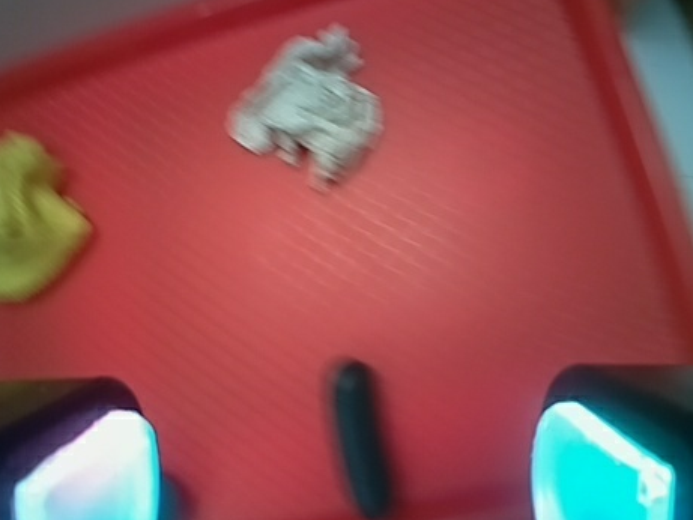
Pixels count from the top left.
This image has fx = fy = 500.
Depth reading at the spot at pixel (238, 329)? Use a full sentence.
Looking through the camera, the spot at pixel (238, 329) is about 26.8 centimetres away.
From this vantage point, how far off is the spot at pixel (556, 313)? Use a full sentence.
The distance from the camera to the spot at pixel (556, 313) is 24.6 centimetres.
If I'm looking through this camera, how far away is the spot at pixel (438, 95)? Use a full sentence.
Relative to the camera, the spot at pixel (438, 95) sits at a depth of 26.5 centimetres.
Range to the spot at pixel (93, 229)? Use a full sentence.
In camera coordinates, the spot at pixel (93, 229) has a depth of 28.7 centimetres.
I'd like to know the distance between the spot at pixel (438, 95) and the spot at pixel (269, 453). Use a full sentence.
The real-world distance between the spot at pixel (438, 95) and the spot at pixel (269, 453) is approximately 21.0 centimetres.
